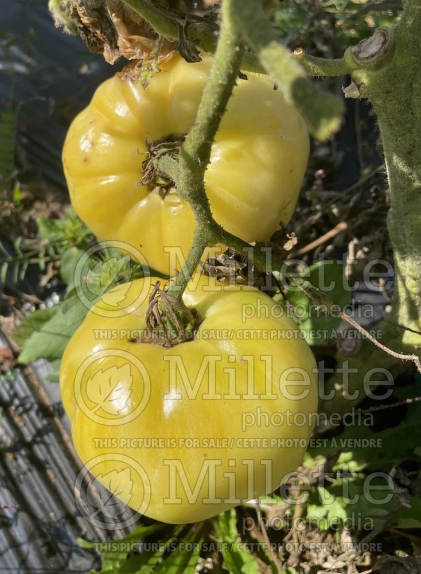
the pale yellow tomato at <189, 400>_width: 0.092 m
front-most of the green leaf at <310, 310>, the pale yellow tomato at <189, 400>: The pale yellow tomato
